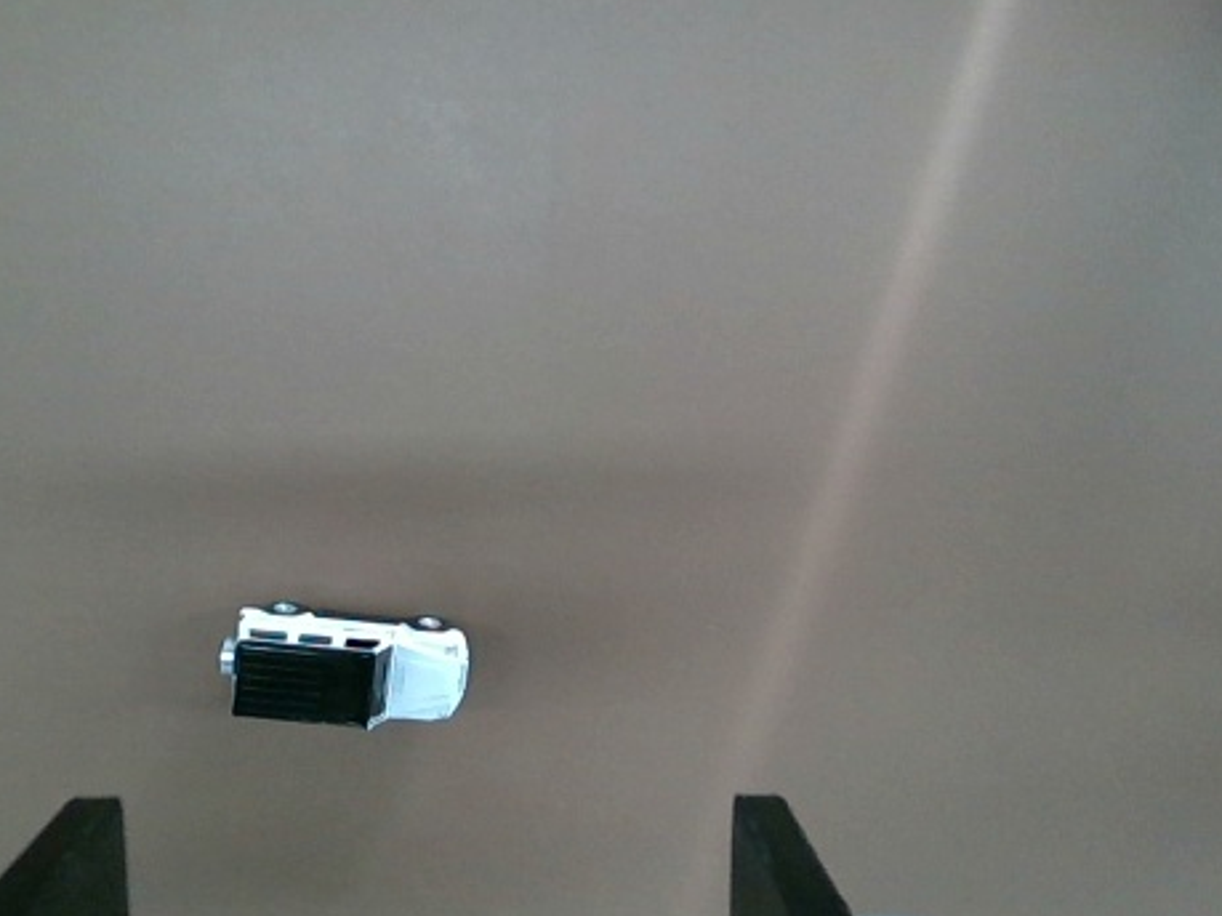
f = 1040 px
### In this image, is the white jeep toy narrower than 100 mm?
Yes

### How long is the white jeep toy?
Maybe 133 mm.

